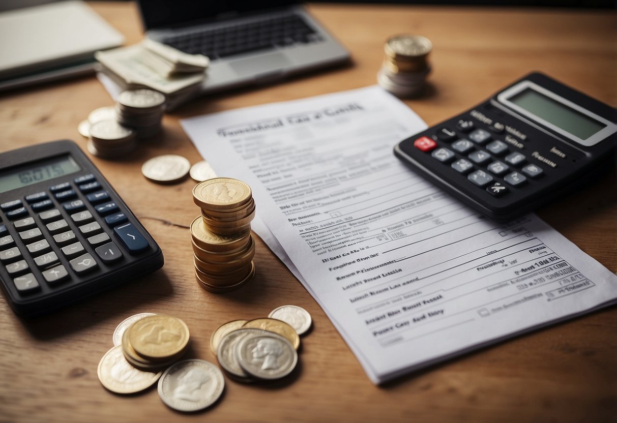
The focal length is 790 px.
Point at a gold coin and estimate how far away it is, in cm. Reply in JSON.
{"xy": [158, 336], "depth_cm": 31.0}
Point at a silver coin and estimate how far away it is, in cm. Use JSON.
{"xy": [191, 385], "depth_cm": 30.0}
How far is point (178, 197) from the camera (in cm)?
38.1
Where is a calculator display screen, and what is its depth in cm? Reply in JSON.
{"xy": [557, 113], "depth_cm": 39.6}
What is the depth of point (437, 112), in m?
0.448
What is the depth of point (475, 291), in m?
0.331
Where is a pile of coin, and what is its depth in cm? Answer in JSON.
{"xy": [223, 234], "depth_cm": 32.5}
